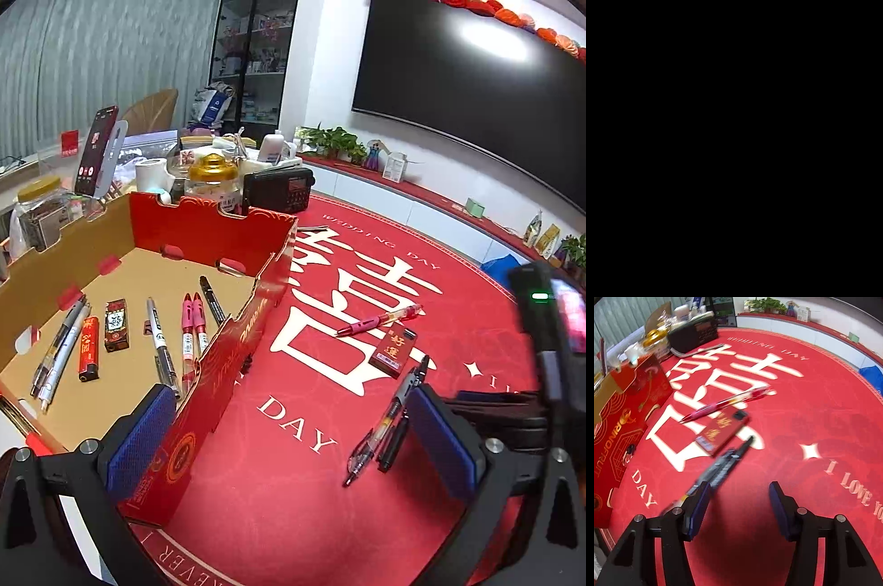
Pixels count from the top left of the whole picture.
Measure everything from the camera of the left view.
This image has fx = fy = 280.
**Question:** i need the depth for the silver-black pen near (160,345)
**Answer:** Approx. 8.8 in.

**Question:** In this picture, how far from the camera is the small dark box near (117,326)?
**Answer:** Approx. 9.0 in.

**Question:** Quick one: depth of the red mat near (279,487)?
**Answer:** Approx. 6.1 in.

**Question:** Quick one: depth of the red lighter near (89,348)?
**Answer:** Approx. 7.9 in.

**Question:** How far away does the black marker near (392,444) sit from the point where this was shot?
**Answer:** Approx. 7.2 in.

